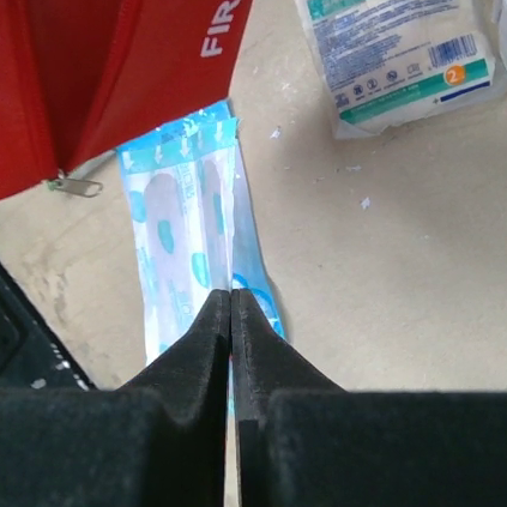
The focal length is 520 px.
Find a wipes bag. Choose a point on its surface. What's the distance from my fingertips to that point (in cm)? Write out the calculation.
Where the fingertips would meet: pixel (230, 298), depth: about 15.0 cm
Wipes bag: pixel (386, 1), depth: about 28.8 cm
Forward = object depth - fingertip depth = 28.8 - 15.0 = 13.8 cm
Right of the fingertips: about 8.5 cm
Down from the fingertips: about -15.0 cm
Straight-line distance = sqrt(forward^2 + right^2 + down^2) = sqrt(13.8^2 + 8.5^2 + (-15.0)^2) = 22.1 cm
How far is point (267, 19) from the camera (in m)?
0.328
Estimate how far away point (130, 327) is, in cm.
37.4
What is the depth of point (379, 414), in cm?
3.3
